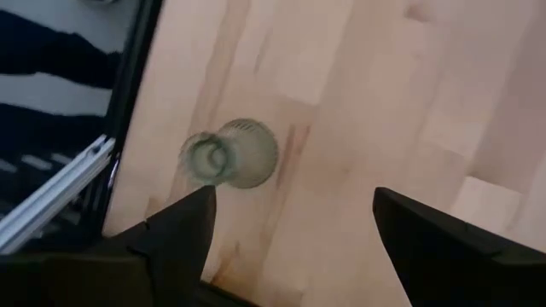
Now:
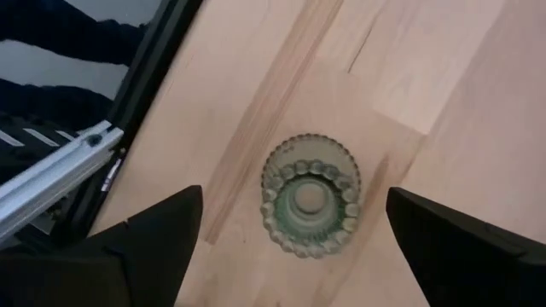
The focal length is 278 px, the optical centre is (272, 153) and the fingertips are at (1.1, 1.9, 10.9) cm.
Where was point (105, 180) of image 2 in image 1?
[108, 178]
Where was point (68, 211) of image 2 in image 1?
[88, 203]
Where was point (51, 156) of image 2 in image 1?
[64, 169]
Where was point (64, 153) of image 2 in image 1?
[74, 164]
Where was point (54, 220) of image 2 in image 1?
[79, 212]
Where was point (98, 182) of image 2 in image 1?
[105, 180]
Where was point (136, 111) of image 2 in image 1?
[122, 123]
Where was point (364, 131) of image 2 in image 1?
[274, 110]
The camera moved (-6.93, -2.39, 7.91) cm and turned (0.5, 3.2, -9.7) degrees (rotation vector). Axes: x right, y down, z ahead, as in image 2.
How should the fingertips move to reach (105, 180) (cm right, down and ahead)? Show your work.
Same point in image 1: (108, 178)
Lens distortion: small
Corrected for the turn = (108, 178) rotated by (-0.5, -3.2, 9.7) degrees = (84, 151)
Shift in y = 151 - 180 = -29 px
Pixels from centre = 151 - 153 = -2 px
Depth = (focal length * move down - pixels from centre * move ahead) / shift = (278 * (-2.39) - (-2) * 7.91) / (-29) = (-664.42 - (-15.82)) / (-29) = -648.6 / (-29) = 22.4 cm
Right of the camera = (x - centre x) * depth / focal length = (105 - 272) * 22.4 / 278 = -13.5 cm
Down from the camera = (y - centre y) * depth / focal length = (180 - 153) * 22.4 / 278 = 2.2 cm
From the fingertips = (right, down, depth) - fingertips = (-13.5, 2.2, 22.4) - (1.1, 1.9, 10.9) = (-14.6, 0.3, 11.5) cm
Is that point where the fingertips would close? no
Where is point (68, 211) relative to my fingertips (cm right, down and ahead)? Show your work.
Same point in image 1: (88, 203)
Lens distortion: small
Corrected for the turn = (88, 203) rotated by (-0.5, -3.2, 9.7) degrees = (58, 173)
Shift in y = 173 - 211 = -38 px
Pixels from centre = 173 - 153 = 20 px
Depth = (focal length * move down - pixels from centre * move ahead) / shift = (278 * (-2.39) - 20 * 7.91) / (-38) = (-664.42 - 158.2) / (-38) = -822.62 / (-38) = 21.6 cm
Right of the camera = (x - centre x) * depth / focal length = (68 - 272) * 21.6 / 278 = -15.9 cm
Down from the camera = (y - centre y) * depth / focal length = (211 - 153) * 21.6 / 278 = 4.5 cm
From the fingertips = (right, down, depth) - fingertips = (-15.9, 4.5, 21.6) - (1.1, 1.9, 10.9) = (-17.0, 2.6, 10.7) cm
Is that point where the fingertips would close? no
